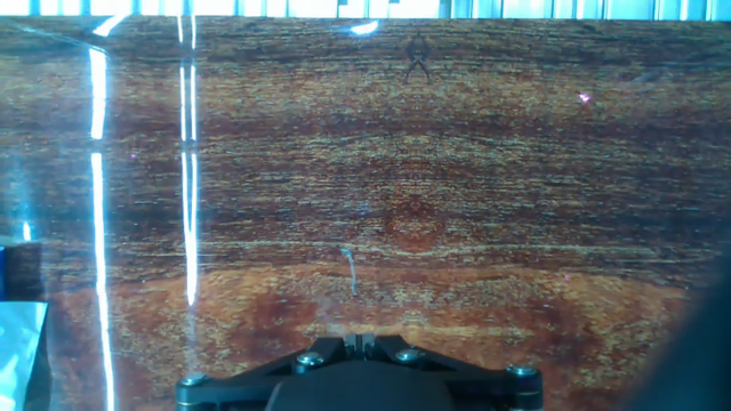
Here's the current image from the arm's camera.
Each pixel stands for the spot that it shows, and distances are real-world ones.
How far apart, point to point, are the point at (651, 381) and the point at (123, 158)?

approximately 45.2 cm

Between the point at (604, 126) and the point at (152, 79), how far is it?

approximately 35.1 cm

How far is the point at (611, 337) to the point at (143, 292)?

approximately 37.3 cm

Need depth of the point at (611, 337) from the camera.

approximately 40.9 cm

